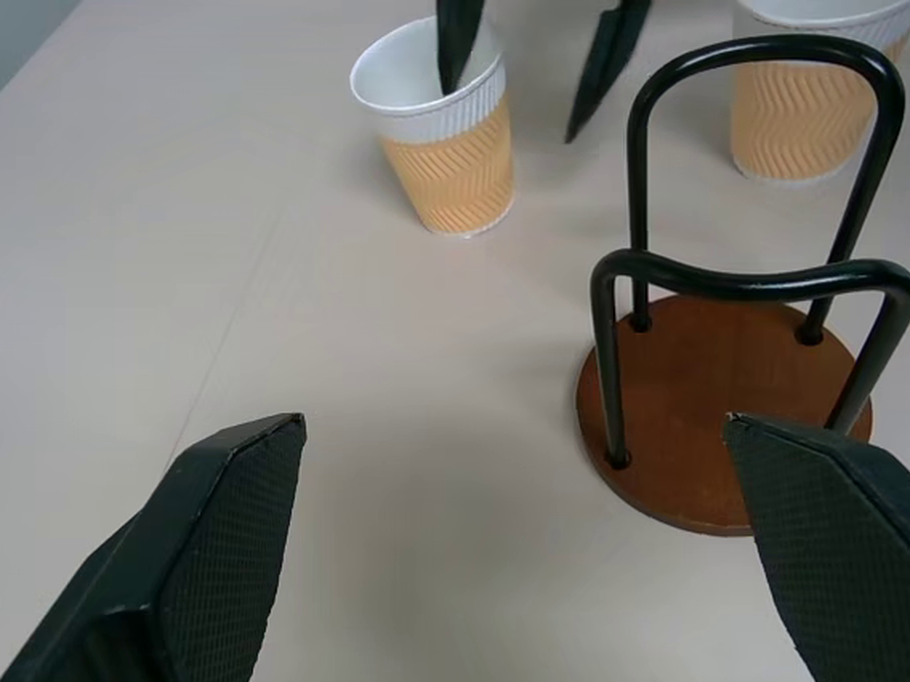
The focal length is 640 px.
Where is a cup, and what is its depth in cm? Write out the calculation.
Position in the image: (447, 148)
Opposite edges: (388, 157), (506, 94)
Apparent size = √((506 - 388)² + (157 - 94)²) = 134 px
True size ≈ 6.0 cm
Distance = focal length × true size / apparent size = 640 × 6.0 / 134 = 28.7 cm
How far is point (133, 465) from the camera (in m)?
0.307
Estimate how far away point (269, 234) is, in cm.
37.0
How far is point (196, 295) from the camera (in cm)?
35.9
